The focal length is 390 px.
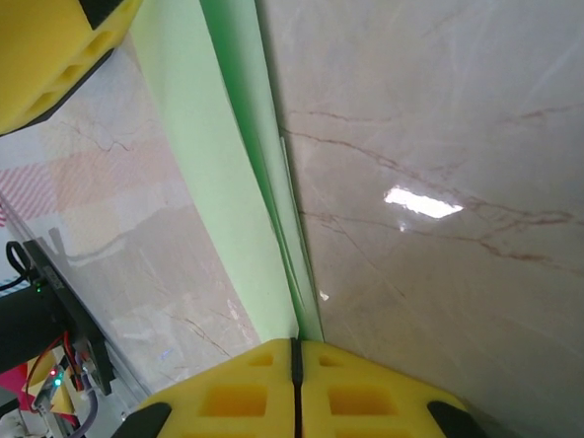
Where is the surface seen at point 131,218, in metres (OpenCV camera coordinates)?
(-0.064, 0.000, 0.156)

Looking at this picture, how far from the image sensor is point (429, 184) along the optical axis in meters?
0.056

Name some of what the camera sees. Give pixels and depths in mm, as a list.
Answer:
- thin pale-green folded paper sheet (228, 174): 92 mm

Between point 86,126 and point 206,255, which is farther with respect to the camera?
point 86,126

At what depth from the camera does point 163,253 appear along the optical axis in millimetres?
143

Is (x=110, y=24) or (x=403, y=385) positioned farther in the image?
(x=110, y=24)

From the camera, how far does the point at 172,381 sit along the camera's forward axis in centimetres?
19.2

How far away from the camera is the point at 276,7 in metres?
0.065

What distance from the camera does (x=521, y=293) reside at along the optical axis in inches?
2.02

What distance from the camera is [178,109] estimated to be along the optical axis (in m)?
0.100

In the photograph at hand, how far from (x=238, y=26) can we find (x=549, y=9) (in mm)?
52

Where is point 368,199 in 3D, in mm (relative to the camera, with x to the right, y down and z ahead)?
(13, -3, 65)

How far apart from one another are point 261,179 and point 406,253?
0.115 feet

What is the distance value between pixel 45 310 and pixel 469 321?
0.375 metres

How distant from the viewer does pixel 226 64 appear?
0.079 metres

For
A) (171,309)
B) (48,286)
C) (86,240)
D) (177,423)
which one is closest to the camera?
(177,423)

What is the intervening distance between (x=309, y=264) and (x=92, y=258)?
196 millimetres

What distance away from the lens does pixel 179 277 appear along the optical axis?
139 millimetres
